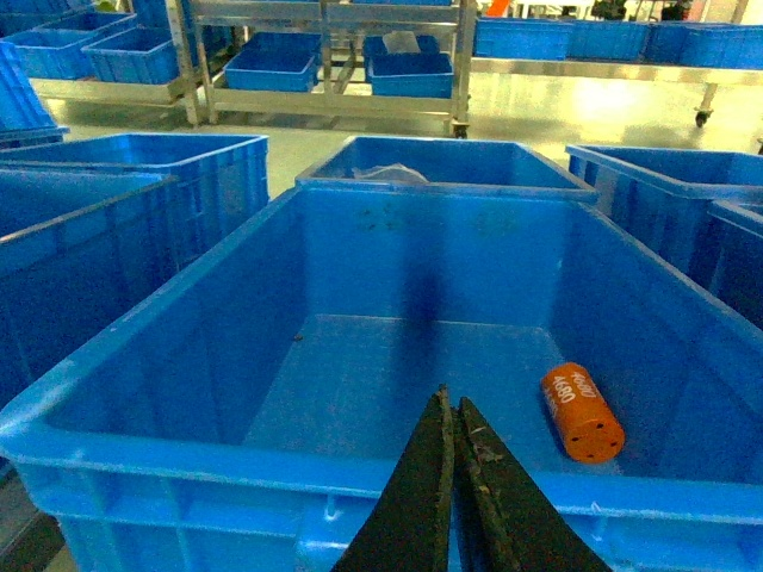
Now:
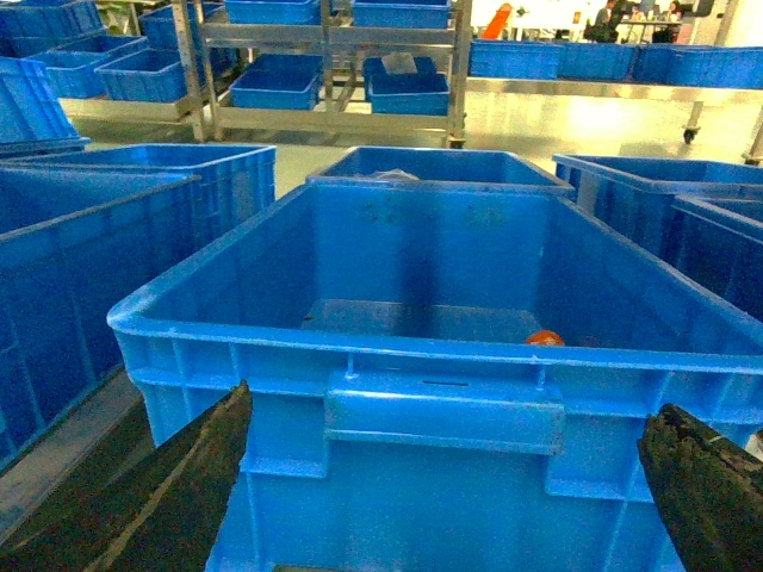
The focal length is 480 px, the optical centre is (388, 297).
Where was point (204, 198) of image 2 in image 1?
[184, 199]
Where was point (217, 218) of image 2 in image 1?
[201, 220]
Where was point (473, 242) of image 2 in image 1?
[483, 252]
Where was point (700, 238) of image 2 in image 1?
[741, 252]
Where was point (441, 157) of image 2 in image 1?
[446, 148]
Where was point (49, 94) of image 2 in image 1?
[20, 79]
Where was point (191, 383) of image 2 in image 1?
[113, 516]
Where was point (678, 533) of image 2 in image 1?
on the gripper
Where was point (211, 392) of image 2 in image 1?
[144, 529]
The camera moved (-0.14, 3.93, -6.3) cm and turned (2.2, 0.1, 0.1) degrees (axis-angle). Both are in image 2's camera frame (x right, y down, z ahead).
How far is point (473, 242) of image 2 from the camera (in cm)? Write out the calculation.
Same point in image 1: (483, 252)
Lens distortion: small
With the camera's turn undone = (483, 252) rotated by (-2.2, -0.1, -0.1) degrees = (482, 270)
Parallax in y = 270 - 242 = 28 px
Pixels from centre = 270 - 297 = -27 px
Depth = (focal length * move down - pixels from centre * move ahead) / parallax = (480 * 3.93 - (-27) * (-6.3)) / 28 = (1886.4 - 170.1) / 28 = 1716.3 / 28 = 61.3 cm
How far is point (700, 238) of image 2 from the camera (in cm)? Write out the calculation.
Same point in image 1: (741, 252)
Lens distortion: small
With the camera's turn undone = (741, 252) rotated by (-2.2, -0.1, -0.1) degrees = (739, 270)
Parallax in x = 739 - 700 = 39 px
Pixels from centre = 739 - 388 = 351 px
Depth = (focal length * move right - pixels from centre * move ahead) / parallax = (480 * (-0.14) - 351 * (-6.3)) / 39 = (-67.2 - (-2211.3)) / 39 = 2144.1 / 39 = 55.0 cm
